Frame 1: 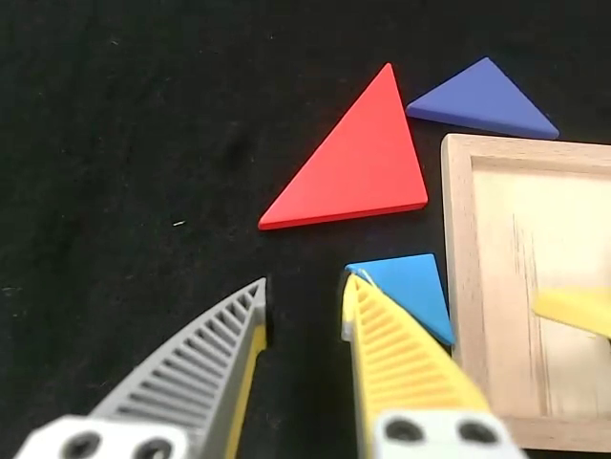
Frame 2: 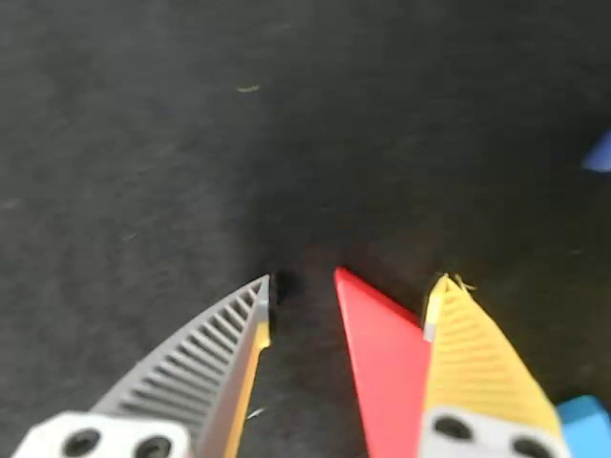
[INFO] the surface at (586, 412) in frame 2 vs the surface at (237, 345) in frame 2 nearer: The surface at (237, 345) in frame 2
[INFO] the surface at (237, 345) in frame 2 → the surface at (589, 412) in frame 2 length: 102 mm
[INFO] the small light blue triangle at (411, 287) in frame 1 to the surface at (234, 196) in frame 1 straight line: 76 mm
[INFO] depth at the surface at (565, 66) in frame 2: 91 mm
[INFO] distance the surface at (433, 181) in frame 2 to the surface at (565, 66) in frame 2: 35 mm
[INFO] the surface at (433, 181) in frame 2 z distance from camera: 100 mm
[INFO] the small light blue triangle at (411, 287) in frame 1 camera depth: 158 mm
